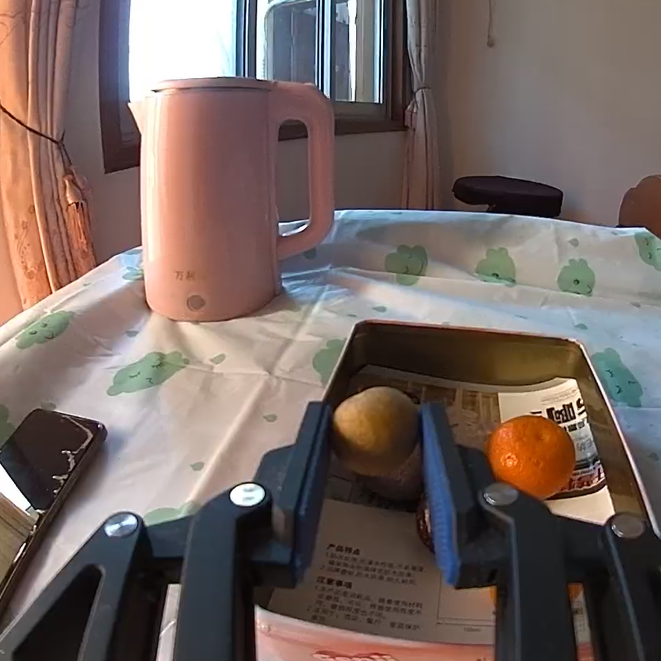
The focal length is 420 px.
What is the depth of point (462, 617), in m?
0.14
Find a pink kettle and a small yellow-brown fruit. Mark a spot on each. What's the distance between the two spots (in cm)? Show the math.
Pink kettle: pixel (211, 238), depth ≈ 34.1 cm
Small yellow-brown fruit: pixel (377, 420), depth ≈ 10.9 cm
Offset in the image plane ≈ 16.6 cm
Depth offset = 34.1 - 10.9 = 23.2 cm
Distance = √(offset in the image plane² + depth offset²) = √(16.6² + 23.2²) = 28.5 cm
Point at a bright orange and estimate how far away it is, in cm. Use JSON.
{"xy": [530, 454], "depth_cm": 18.1}
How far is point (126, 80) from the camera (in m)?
0.83
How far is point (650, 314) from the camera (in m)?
0.39
